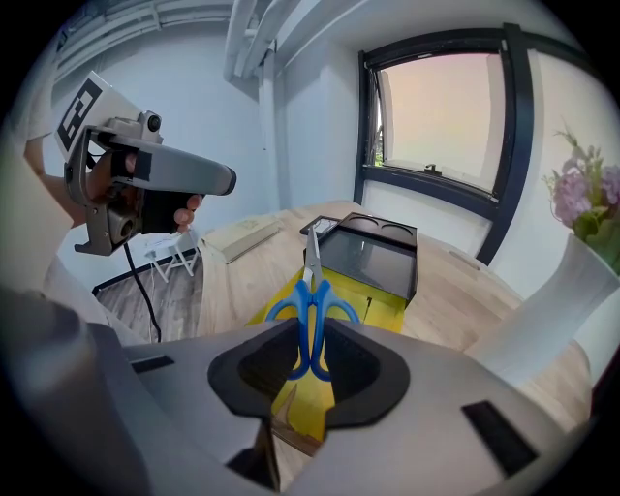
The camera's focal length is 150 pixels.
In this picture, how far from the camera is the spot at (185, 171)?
3.1 in

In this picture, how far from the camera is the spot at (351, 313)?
4.4 in

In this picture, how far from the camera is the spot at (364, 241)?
13.0 in

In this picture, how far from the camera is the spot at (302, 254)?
15.8 in

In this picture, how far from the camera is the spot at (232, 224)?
19.0 in

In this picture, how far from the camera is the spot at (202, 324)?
8.6 in

